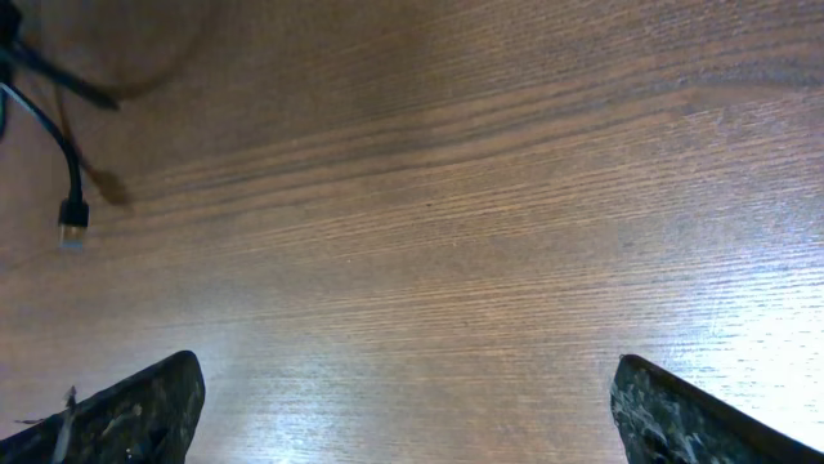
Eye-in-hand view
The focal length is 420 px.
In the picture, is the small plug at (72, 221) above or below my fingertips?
Above.
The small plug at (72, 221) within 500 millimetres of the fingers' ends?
Yes.
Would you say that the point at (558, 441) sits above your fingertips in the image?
No.
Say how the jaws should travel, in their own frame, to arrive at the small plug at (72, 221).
246 millimetres left, 48 millimetres down and 203 millimetres forward.
